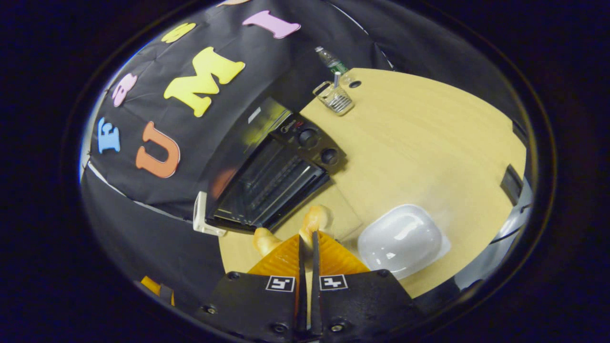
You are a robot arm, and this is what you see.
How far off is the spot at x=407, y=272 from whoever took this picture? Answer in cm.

It's 16.7 cm away.

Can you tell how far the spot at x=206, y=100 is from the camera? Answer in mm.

Estimated at 540 mm.

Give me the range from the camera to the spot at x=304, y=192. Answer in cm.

Somewhere near 37.5 cm.

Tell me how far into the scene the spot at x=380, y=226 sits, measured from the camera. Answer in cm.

It's about 24.9 cm away.

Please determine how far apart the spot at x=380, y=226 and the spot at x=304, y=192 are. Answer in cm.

Somewhere around 20.0 cm.

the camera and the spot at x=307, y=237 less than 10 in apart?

Yes

